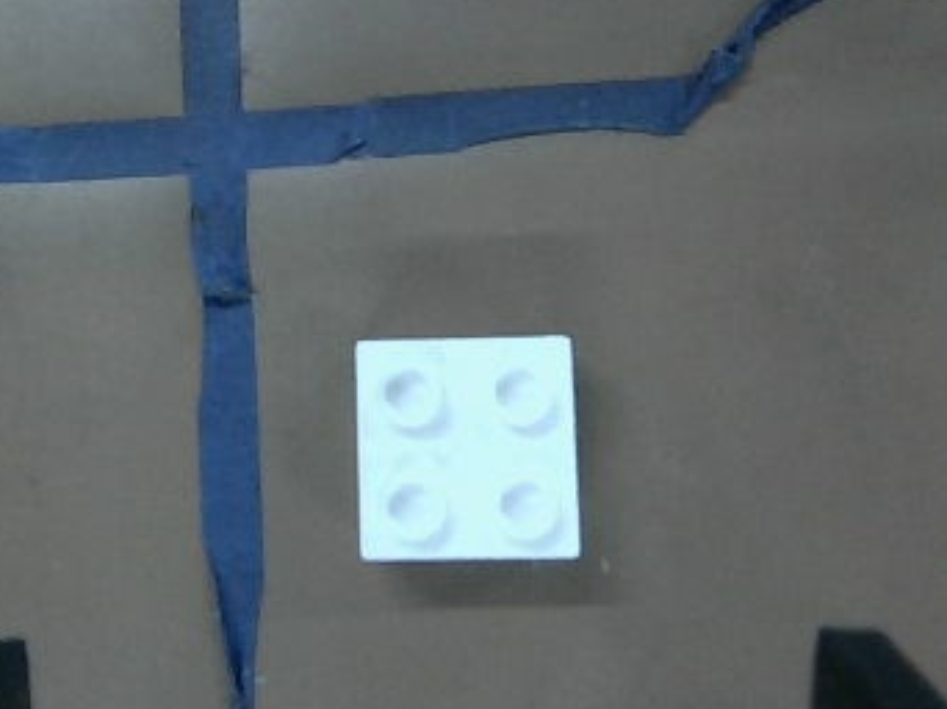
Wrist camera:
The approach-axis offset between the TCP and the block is 3.1 centimeters.
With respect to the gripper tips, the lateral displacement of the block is 0.9 centimeters to the right.
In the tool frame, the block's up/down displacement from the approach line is 2.4 centimeters up.
